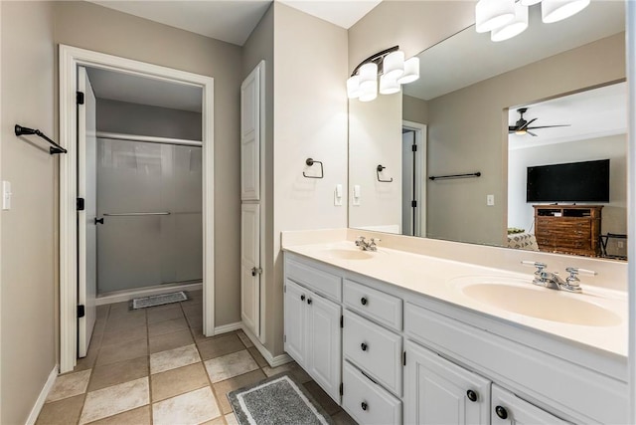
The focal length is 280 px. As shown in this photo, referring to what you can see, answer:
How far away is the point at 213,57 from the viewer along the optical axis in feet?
7.95

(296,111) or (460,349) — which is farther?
(296,111)

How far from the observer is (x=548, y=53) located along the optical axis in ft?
3.92

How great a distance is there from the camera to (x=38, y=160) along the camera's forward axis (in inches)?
62.3

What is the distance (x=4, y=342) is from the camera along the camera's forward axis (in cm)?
118

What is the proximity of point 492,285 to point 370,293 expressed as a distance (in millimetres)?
493

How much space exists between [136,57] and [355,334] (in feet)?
8.06

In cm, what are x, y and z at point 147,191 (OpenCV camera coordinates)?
(-214, -26, 355)

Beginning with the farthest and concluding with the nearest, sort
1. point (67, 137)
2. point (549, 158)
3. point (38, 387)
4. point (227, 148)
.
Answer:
point (227, 148) → point (67, 137) → point (38, 387) → point (549, 158)

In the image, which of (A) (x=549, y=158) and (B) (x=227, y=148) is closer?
(A) (x=549, y=158)

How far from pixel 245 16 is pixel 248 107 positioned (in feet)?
2.12

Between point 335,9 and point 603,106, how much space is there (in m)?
1.71

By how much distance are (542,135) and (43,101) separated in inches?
103

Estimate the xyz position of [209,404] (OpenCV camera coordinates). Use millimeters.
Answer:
(-614, 1083, 1601)

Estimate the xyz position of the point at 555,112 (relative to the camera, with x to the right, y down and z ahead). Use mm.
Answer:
(989, -415, 1184)

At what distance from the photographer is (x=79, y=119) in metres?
2.00

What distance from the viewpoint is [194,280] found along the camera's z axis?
149 inches

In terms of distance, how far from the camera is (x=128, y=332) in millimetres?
2469

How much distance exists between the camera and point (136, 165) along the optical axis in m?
3.47

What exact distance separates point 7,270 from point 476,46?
2434 millimetres

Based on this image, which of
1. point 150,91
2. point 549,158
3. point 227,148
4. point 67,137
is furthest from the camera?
point 150,91

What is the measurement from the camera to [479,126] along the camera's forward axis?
147 cm

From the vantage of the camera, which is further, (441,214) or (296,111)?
(296,111)
